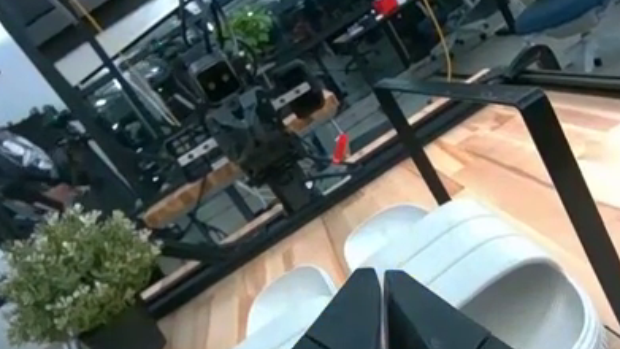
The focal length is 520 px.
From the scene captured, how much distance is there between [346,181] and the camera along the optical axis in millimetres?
769

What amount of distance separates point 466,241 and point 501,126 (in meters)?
0.447

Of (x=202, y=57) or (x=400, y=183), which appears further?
(x=400, y=183)

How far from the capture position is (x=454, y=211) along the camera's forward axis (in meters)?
0.284

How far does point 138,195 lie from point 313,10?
321.9 centimetres

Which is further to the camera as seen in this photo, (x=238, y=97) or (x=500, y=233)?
(x=238, y=97)

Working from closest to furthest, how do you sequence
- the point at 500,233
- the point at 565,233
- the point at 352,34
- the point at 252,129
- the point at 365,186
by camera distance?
1. the point at 500,233
2. the point at 565,233
3. the point at 252,129
4. the point at 365,186
5. the point at 352,34

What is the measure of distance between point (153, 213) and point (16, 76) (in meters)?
1.071

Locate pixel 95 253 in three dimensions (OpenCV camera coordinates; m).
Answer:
(-0.247, 0.092, 0.609)

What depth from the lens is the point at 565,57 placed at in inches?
121.22

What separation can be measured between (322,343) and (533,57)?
768 millimetres

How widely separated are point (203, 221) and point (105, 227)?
121.6 cm

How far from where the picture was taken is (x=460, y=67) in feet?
14.540

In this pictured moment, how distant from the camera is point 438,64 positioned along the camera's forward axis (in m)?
4.752

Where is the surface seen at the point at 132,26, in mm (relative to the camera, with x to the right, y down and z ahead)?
(-1614, -1351, 4888)

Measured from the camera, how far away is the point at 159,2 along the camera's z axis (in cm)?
486.9

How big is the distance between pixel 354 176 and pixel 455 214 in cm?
49.0

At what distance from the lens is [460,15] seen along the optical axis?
474.8 centimetres

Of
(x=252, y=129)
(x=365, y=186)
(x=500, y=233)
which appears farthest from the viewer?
(x=365, y=186)

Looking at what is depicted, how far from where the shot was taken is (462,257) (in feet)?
0.827

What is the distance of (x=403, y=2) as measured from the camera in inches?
165.97

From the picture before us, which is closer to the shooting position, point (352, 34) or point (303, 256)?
point (303, 256)

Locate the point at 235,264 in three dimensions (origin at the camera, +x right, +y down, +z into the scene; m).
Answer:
(-0.110, 0.134, 0.774)
